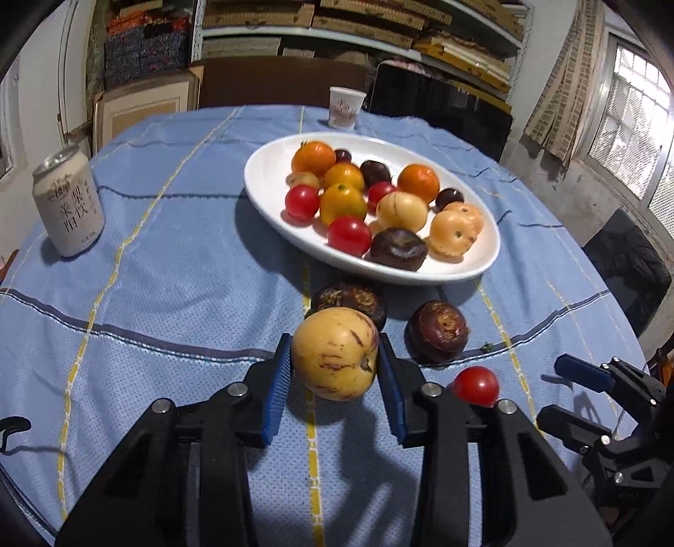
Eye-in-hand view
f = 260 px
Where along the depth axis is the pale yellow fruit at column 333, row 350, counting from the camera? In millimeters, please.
Approximately 95 mm.
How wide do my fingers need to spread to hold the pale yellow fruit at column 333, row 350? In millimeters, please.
Approximately 35 mm.
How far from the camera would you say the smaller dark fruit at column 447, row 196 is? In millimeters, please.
Approximately 247 mm.
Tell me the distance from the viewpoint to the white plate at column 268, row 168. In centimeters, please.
Approximately 23.2 cm.
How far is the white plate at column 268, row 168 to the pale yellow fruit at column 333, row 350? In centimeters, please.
Approximately 20.2 cm.
